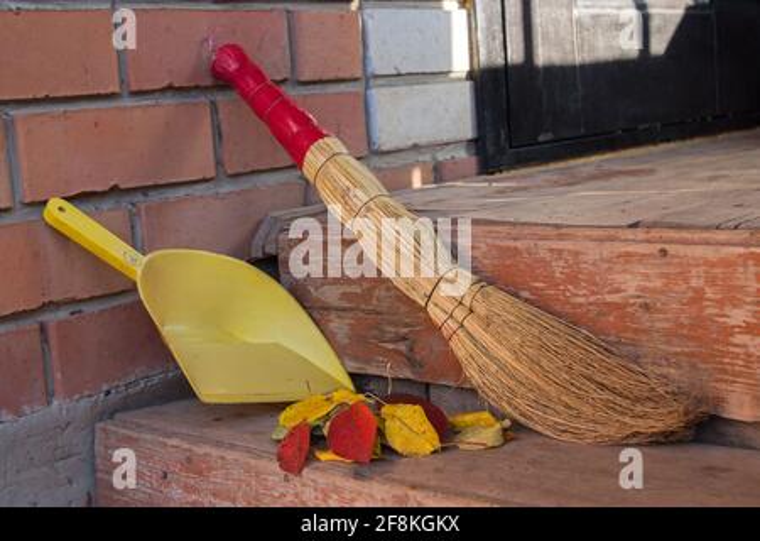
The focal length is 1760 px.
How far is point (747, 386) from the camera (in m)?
1.89
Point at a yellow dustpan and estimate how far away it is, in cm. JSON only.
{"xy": [220, 320], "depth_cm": 222.2}
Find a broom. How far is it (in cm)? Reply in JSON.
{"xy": [482, 311], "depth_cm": 201.5}
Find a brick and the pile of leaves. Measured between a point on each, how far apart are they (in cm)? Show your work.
Brick: at (114, 147), depth ≈ 216.8 cm
Pile of leaves: at (377, 428), depth ≈ 197.5 cm
Difference in the image plane ≈ 46.1 cm
Depth difference = 216.8 - 197.5 = 19.3 cm
Distance = √(difference in the image plane² + depth difference²) = √(46.1² + 19.3²) = 50.0 cm
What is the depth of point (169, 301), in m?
2.17
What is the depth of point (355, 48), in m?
2.51
